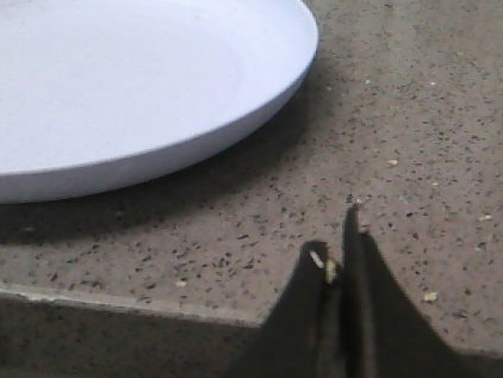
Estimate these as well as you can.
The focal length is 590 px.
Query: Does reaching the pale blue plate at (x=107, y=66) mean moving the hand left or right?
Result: The answer is left.
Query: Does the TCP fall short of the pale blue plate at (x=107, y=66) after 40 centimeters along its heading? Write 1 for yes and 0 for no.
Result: 0
